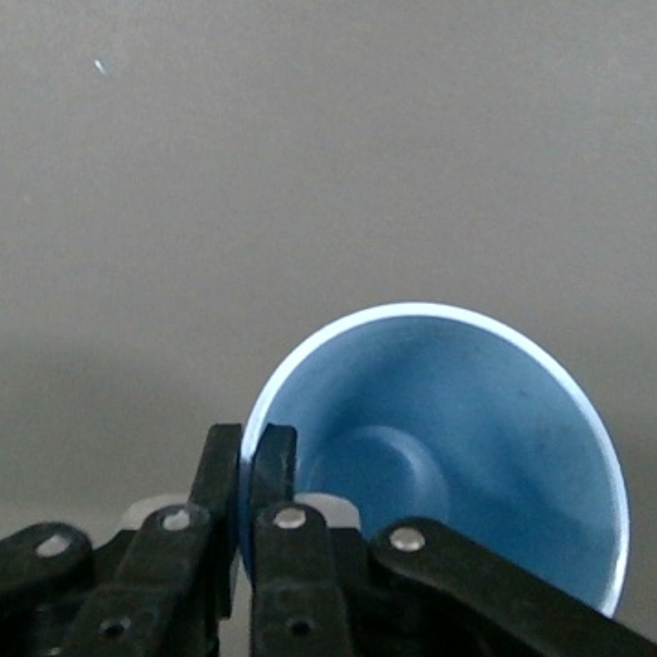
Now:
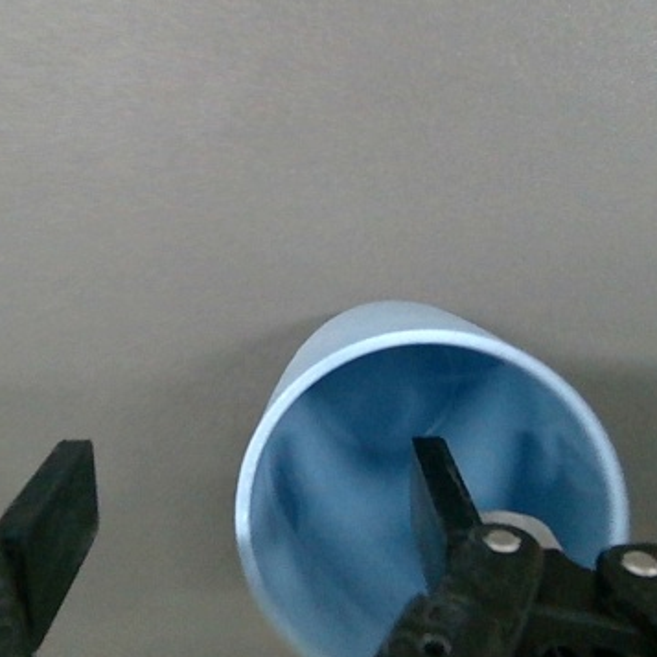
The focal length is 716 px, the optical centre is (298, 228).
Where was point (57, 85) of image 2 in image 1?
[182, 105]
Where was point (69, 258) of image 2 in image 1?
[171, 225]
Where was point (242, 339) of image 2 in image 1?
[283, 296]
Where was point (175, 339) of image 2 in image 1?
[237, 290]
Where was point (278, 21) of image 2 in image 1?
[339, 85]
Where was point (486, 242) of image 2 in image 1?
[456, 252]
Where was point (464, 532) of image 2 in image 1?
on the gripper
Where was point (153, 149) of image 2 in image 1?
[241, 159]
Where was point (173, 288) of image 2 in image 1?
[241, 255]
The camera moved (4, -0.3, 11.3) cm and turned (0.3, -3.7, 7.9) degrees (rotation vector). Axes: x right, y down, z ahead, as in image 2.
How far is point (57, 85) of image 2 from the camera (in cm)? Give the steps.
Same point in image 1: (182, 105)
Lens distortion: small
Corrected for the turn = (182, 105) rotated by (-0.3, 3.7, -7.9) degrees = (214, 124)
Shift in x = 214 - 57 = 157 px
Pixels from centre = 214 - 298 = -84 px
Depth = (focal length × move right - pixels from centre × move ahead) / shift = (716 × 4 - (-84) × 11.3) / 157 = (2864 - (-949.2)) / 157 = 3813.2 / 157 = 24.3 cm
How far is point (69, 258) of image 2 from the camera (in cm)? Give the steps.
Same point in image 1: (171, 225)
Lens distortion: small
Corrected for the turn = (171, 225) rotated by (-0.3, 3.7, -7.9) degrees = (219, 243)
Shift in x = 219 - 69 = 150 px
Pixels from centre = 219 - 298 = -79 px
Depth = (focal length × move right - pixels from centre × move ahead) / shift = (716 × 4 - (-79) × 11.3) / 150 = (2864 - (-892.7)) / 150 = 3756.7 / 150 = 25.0 cm
